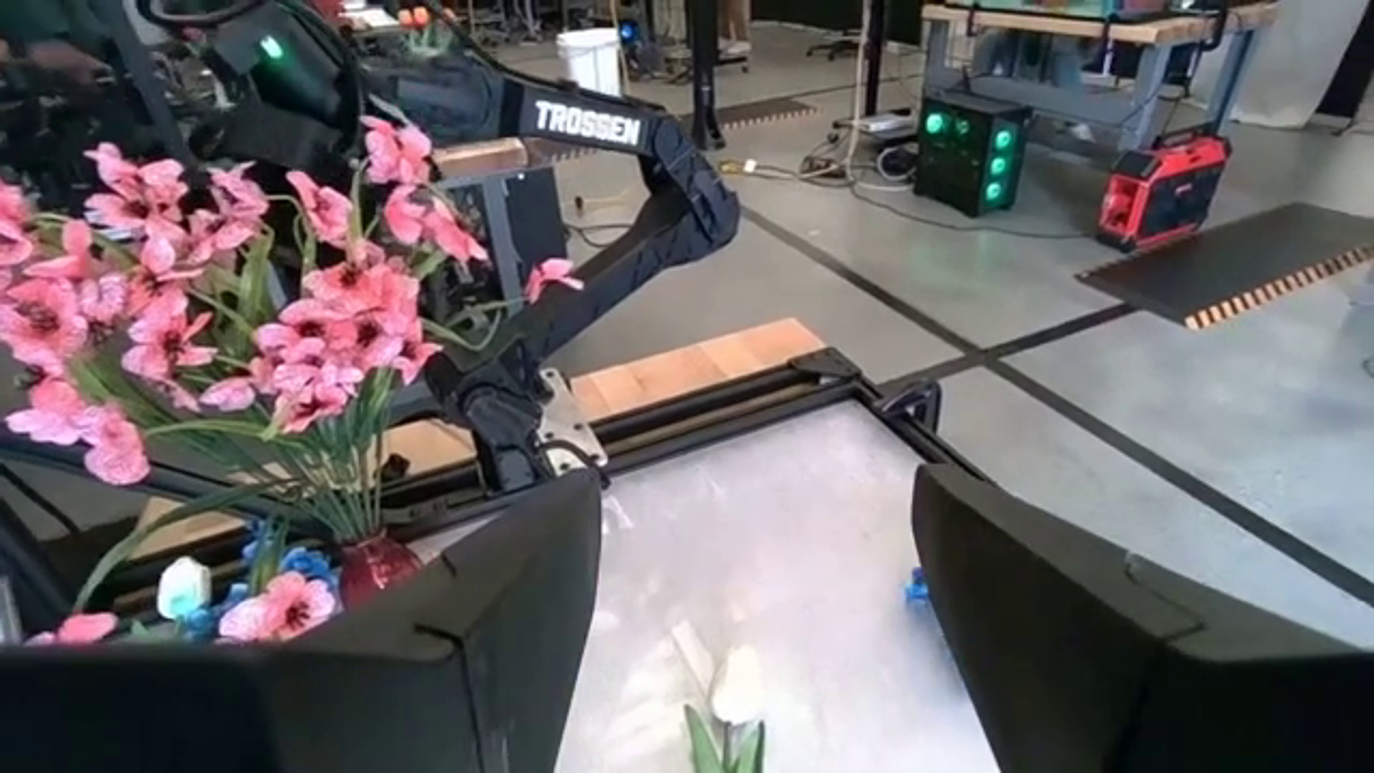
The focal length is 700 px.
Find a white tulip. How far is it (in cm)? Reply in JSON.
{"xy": [183, 587], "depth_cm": 53.4}
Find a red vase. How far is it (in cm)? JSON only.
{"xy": [378, 565], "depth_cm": 56.0}
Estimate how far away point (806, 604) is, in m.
0.54
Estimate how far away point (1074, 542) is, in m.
0.08
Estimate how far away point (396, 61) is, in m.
0.45
